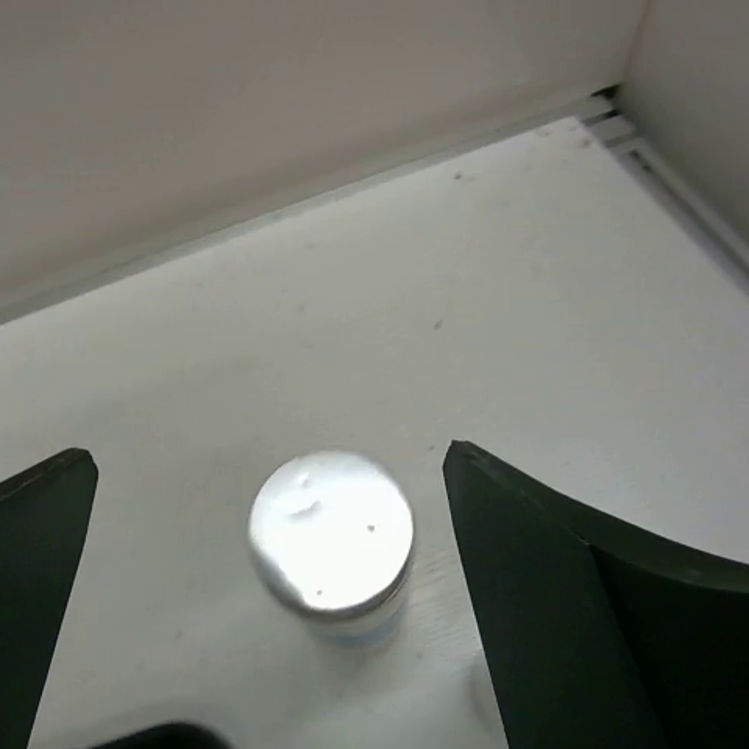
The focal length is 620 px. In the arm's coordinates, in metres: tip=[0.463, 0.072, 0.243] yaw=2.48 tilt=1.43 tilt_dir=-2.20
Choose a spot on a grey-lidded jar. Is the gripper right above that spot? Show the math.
Grey-lidded jar: pixel (333, 518)
Where the gripper would land: (310, 544)
Offset right in the image ≈ 0.008 m
Offset up in the image ≈ 0.008 m
Image right, in the arm's axes = (cos(yaw), sin(yaw)) = (cos(2.48), sin(2.48)) = (-0.789, 0.614)
Image up, in the arm's axes = (-sin(yaw), cos(yaw)) = (-0.614, -0.789)
Move = offset right × image right + offset up × image up = 0.008 × (-0.789, 0.614) + 0.008 × (-0.614, -0.789) = (-0.011, -0.001) m
New position = tip + move = (0.463, 0.072) + (-0.011, -0.001) = (0.452, 0.071) m
Distance to move = √((-0.011)² + (-0.001)²) = 0.011 m
Lined up (within 0.02 m)? 0.011 < 0.02, so yes
